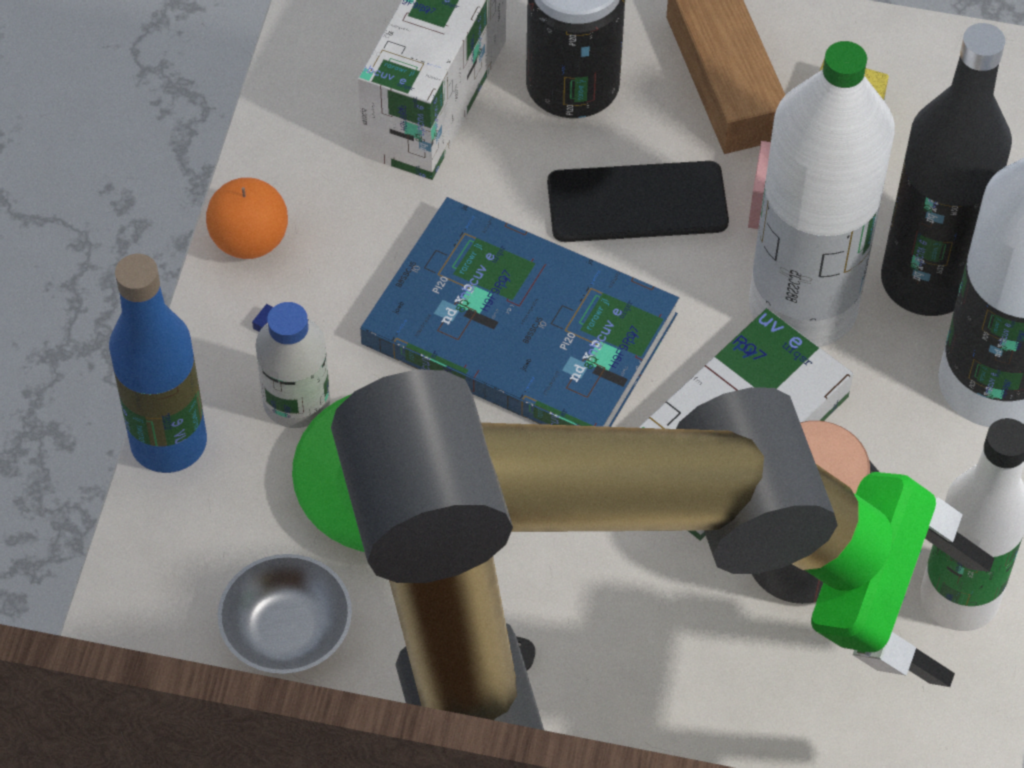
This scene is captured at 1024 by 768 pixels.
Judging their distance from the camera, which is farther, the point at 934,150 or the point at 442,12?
the point at 442,12

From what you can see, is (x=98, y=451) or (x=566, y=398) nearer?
(x=566, y=398)

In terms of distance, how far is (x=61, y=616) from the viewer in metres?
3.02

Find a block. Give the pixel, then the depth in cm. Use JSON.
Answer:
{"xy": [728, 69], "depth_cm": 229.3}

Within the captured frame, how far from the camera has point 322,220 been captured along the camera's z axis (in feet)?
7.43

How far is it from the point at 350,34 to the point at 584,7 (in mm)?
253

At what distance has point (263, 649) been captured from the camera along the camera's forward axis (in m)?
2.05

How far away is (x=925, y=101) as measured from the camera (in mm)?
2334

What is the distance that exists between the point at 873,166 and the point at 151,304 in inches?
20.82

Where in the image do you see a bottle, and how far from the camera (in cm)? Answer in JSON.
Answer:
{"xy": [292, 366], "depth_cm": 208.9}

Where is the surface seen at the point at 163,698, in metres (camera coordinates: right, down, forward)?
(-0.181, 0.164, 1.446)

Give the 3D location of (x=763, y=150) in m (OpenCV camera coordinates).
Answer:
(0.203, -0.188, 2.241)

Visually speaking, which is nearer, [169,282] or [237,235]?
[237,235]

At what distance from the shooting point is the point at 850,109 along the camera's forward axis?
198.0 centimetres

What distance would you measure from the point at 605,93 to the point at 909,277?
1.002 ft

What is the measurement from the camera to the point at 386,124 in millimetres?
2247

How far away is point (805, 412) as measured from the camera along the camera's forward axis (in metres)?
2.13

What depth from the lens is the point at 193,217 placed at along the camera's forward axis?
10.842ft

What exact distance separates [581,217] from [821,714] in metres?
0.47
